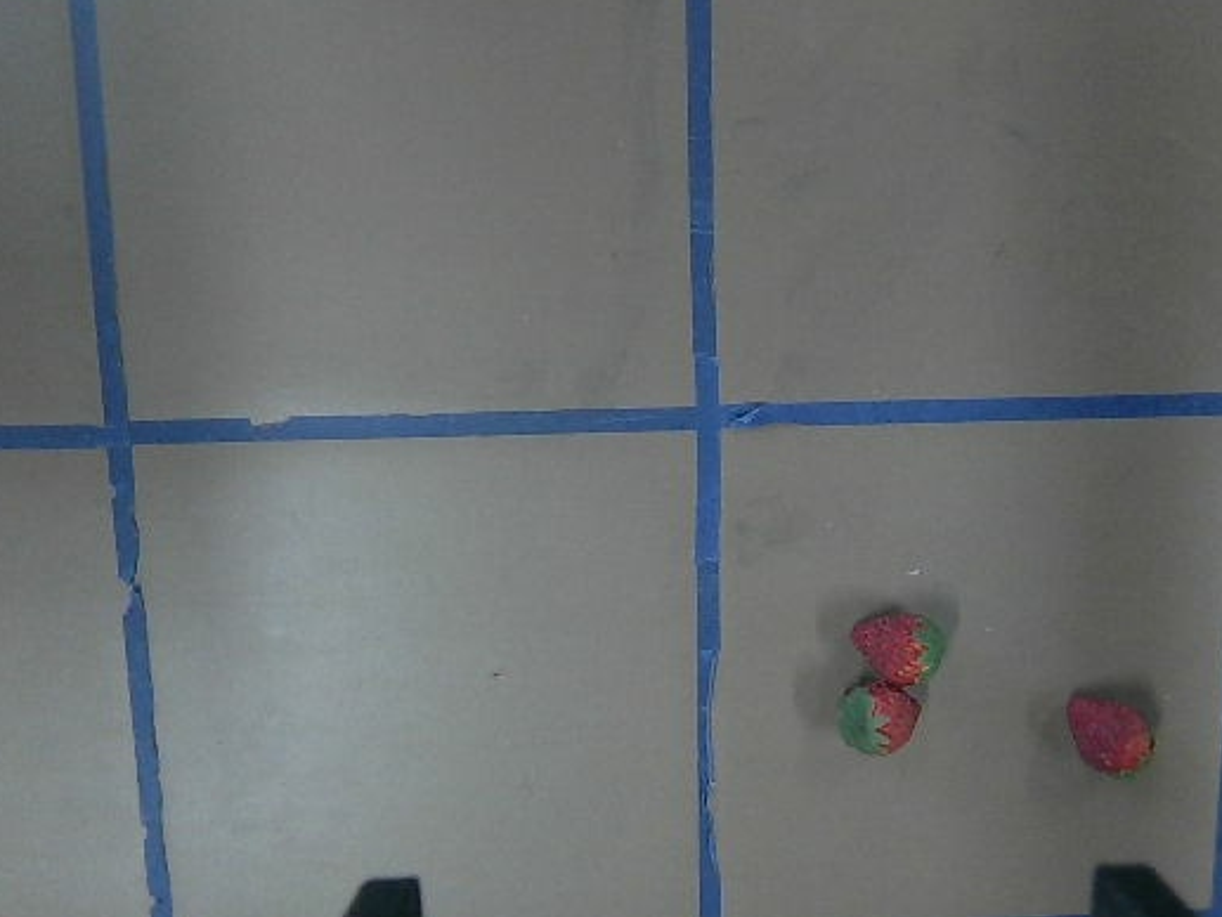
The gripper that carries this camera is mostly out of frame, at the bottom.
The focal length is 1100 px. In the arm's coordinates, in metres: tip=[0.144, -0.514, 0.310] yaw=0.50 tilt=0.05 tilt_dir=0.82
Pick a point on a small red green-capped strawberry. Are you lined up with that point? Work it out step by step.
Small red green-capped strawberry: at (878, 712)
Where the gripper would land: (668, 573)
Error right in the image ≈ 0.085 m
Error up in the image ≈ -0.057 m
Image right, in the arm's axes = (cos(yaw), sin(yaw)) = (cos(0.50), sin(0.50)) = (0.878, 0.479)
Image up, in the arm's axes = (-sin(yaw), cos(yaw)) = (-0.479, 0.878)
Move = error right × image right + error up × image up = 0.085 × (0.878, 0.479) + (-0.057) × (-0.479, 0.878) = (0.102, -0.009) m
New position = tip + move = (0.144, -0.514) + (0.102, -0.009) = (0.246, -0.523) m
Distance to move = √(0.102² + (-0.009)²) = 0.102 m
Lined up (within 0.02 m)? 0.102 ≥ 0.02, so no
